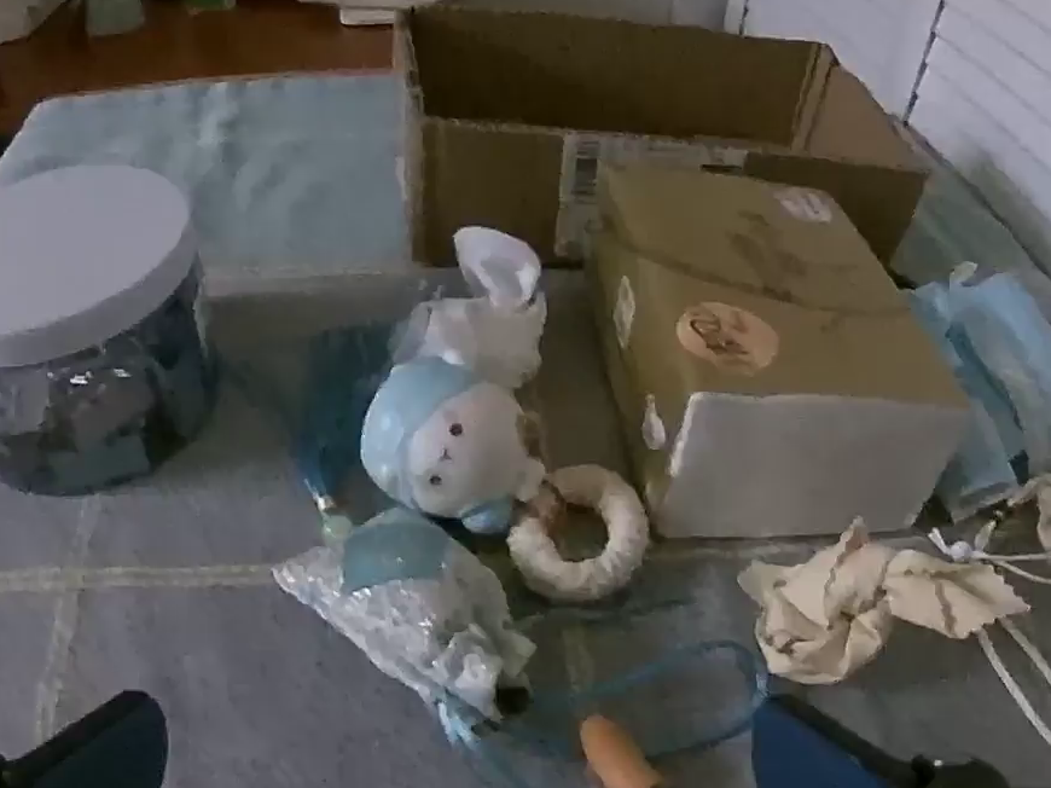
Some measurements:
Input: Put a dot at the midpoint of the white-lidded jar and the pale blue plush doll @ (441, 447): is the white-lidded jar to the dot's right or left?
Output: Left.
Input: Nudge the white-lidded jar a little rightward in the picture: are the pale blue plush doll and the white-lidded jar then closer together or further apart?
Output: Closer together.
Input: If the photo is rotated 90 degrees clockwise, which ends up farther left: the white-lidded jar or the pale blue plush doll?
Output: The pale blue plush doll.
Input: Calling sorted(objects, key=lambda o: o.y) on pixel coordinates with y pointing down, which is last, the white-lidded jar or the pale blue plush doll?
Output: The pale blue plush doll.
